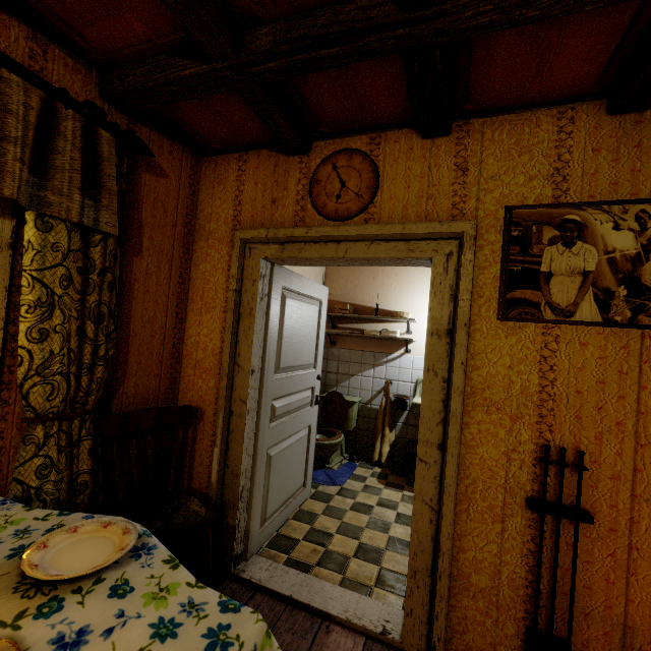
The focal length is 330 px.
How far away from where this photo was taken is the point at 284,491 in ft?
8.91

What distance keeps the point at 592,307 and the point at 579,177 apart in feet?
2.11

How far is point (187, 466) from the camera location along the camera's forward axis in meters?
2.33

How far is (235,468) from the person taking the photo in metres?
2.18

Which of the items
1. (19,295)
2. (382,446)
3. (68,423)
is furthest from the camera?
(382,446)

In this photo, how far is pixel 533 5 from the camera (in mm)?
1086

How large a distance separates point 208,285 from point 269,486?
1.57m

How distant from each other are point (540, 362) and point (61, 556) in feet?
6.71

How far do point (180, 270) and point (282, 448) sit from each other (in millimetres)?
1577

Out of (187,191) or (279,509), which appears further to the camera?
(279,509)

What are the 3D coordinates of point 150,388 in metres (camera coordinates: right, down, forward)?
(-1.16, 0.42, 2.16)

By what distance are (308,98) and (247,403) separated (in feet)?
6.09

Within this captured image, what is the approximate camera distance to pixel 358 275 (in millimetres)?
4727

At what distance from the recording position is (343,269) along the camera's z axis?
4.82 metres

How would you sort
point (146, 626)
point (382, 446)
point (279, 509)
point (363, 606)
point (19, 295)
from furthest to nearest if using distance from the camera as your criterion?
1. point (382, 446)
2. point (279, 509)
3. point (363, 606)
4. point (19, 295)
5. point (146, 626)

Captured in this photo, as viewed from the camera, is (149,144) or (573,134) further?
(149,144)

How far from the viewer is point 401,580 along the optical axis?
2.25m

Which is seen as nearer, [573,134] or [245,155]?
[573,134]

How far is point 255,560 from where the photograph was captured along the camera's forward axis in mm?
2273

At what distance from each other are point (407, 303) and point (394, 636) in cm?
342

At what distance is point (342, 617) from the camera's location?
1876 mm

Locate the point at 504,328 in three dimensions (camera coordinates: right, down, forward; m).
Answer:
(0.92, 0.01, 1.67)

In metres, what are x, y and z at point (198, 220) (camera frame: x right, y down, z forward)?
(-0.94, -0.78, 2.42)
